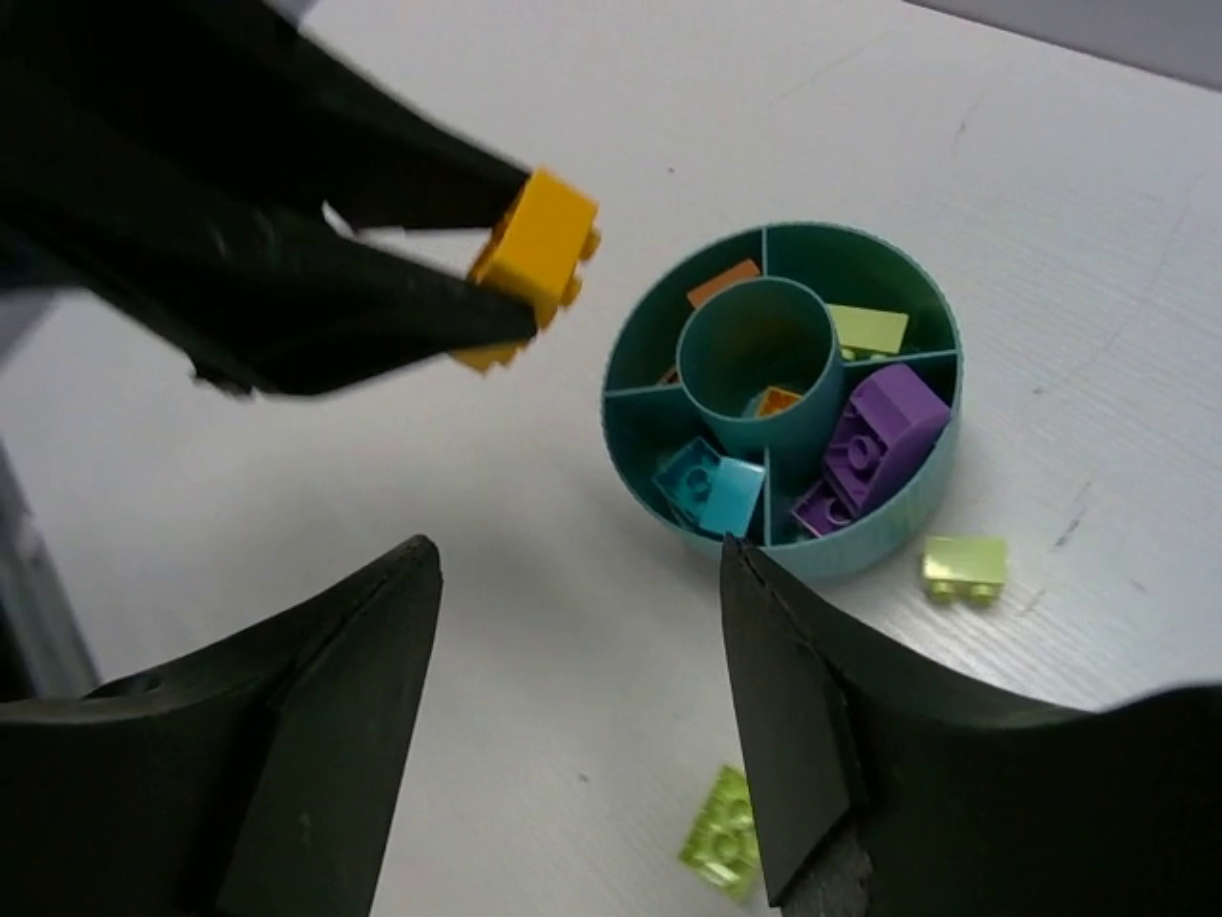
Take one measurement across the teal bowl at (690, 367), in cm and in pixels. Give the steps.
Real span: about 15.1 cm
Edge pixels: (616, 347), (955, 438)
Span in pixels = sqrt((955 - 616)^2 + (438 - 347)^2) = 351 px
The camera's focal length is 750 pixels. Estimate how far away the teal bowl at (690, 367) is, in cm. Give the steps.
Distance = focal length * real span / span in pixels = 750 * 15.1 / 351 = 32.3 cm
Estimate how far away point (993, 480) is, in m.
0.350
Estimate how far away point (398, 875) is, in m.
0.398
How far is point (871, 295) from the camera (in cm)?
34.1
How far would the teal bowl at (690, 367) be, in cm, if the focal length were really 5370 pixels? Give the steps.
Distance = focal length * real span / span in pixels = 5370 * 15.1 / 351 = 231.0 cm
